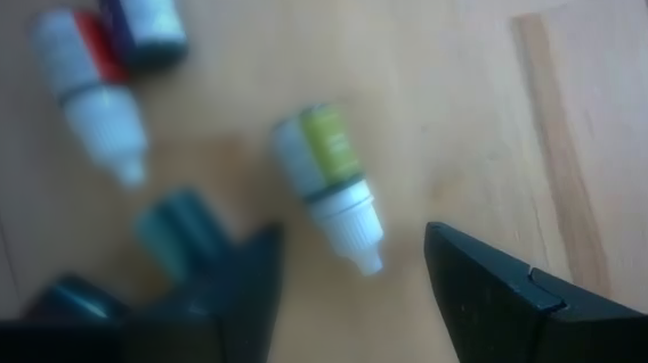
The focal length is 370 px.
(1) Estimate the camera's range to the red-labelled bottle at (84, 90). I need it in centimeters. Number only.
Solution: 9.5
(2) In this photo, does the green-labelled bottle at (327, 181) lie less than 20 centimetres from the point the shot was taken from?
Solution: yes
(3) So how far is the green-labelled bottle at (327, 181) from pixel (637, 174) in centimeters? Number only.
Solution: 9.9
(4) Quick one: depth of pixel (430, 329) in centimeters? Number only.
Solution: 11.4
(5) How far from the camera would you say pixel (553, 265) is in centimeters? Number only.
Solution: 11.4
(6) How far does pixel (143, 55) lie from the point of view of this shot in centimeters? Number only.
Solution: 9.7
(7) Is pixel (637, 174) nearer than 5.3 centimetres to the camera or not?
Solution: no
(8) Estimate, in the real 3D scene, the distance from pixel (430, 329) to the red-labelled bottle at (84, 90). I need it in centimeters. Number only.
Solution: 11.8
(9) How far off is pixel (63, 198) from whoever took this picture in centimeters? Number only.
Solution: 11.3
